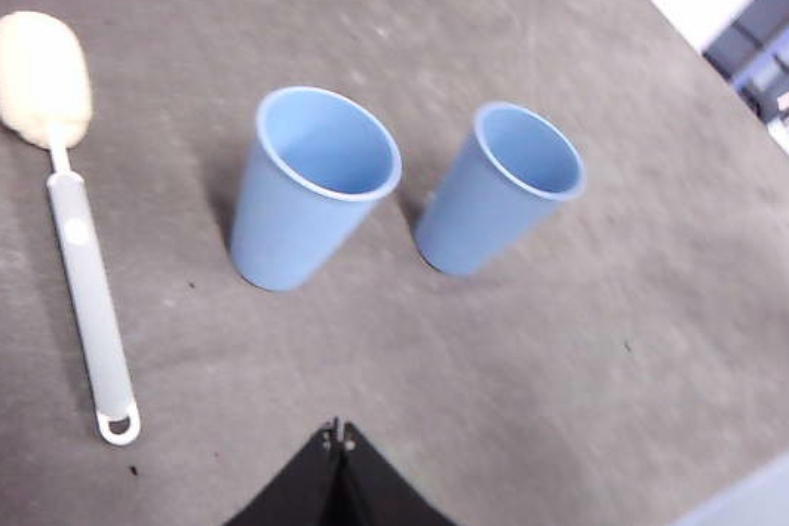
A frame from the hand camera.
What distance along the pointing axis separates the jaws from the brush at pixel column 71, row 214?
25.9 centimeters

Do you need to move left to be aligned with the brush at pixel column 71, row 214? Return a boolean.
True

